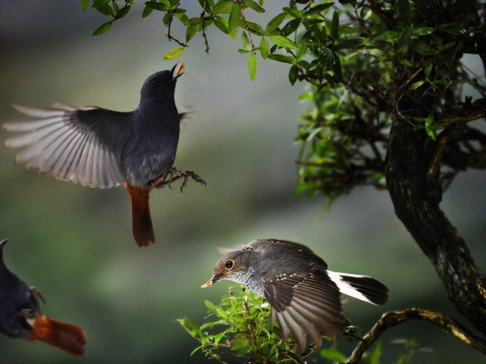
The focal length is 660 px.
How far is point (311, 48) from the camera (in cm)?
42.1
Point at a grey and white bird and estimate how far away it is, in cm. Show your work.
Position in the image: (297, 286)
Edges: (220, 260), (381, 304)
Size in the image = √((381 − 220)² + (304 − 260)²) = 167 px
True size ≈ 10.5 cm
Depth = focal length × true size ÷ size in the image = 660 × 10.5 ÷ 167 = 41.5 cm
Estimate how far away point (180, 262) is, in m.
0.552
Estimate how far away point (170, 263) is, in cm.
55.0
